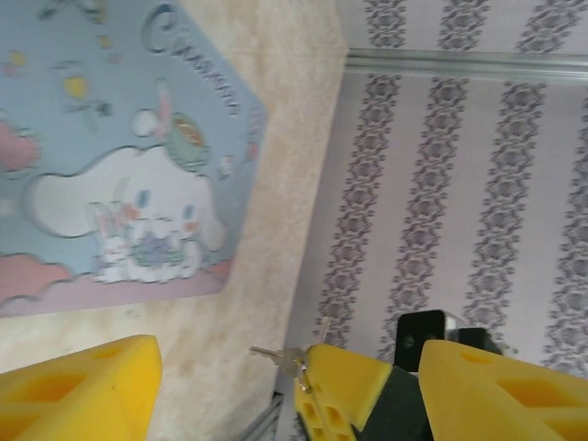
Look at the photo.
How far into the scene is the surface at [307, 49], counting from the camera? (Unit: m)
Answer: 0.512 m.
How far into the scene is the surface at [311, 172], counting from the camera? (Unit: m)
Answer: 0.645 m.
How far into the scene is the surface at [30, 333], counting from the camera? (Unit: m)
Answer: 0.196 m.
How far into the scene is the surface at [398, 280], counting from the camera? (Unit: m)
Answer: 0.705 m.
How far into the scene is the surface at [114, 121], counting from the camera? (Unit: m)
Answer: 0.131 m.
